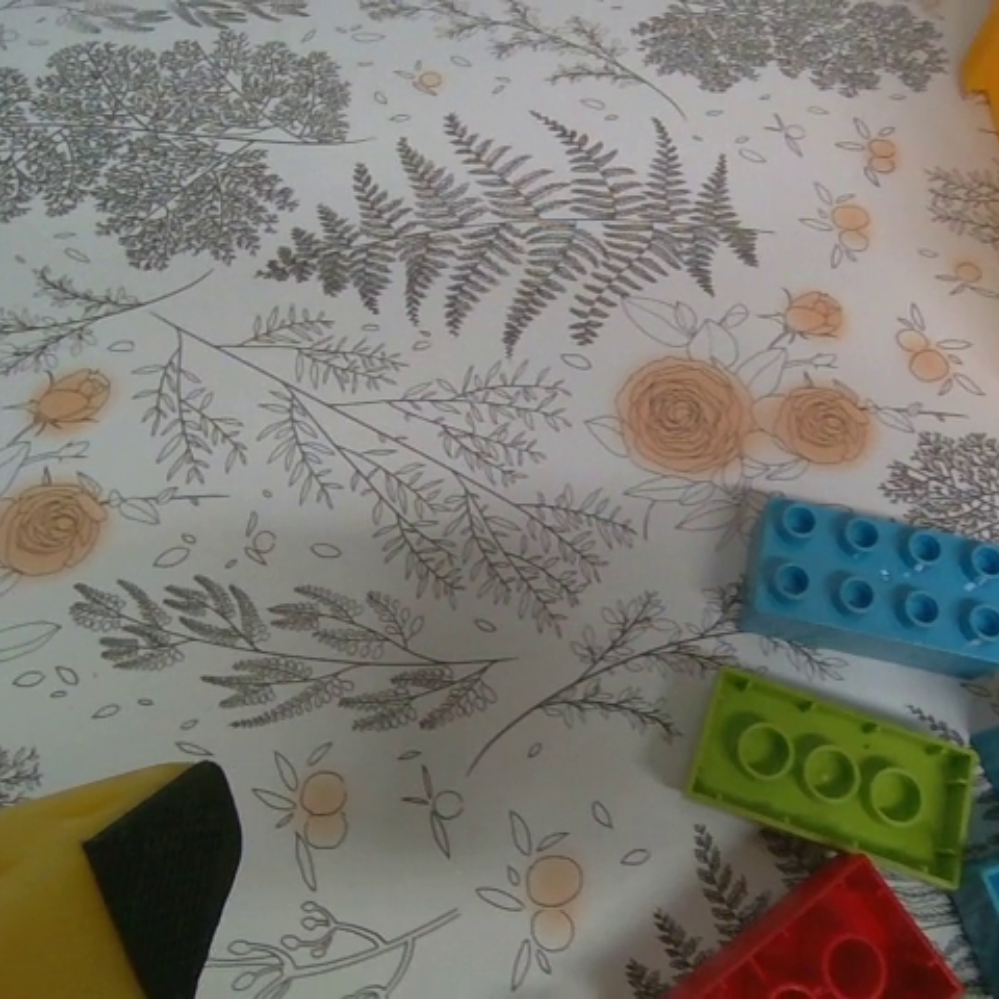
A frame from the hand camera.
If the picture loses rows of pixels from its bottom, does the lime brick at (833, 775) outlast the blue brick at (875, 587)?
no

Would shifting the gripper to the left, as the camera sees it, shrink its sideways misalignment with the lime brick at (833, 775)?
no

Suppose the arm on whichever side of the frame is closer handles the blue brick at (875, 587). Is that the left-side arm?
no

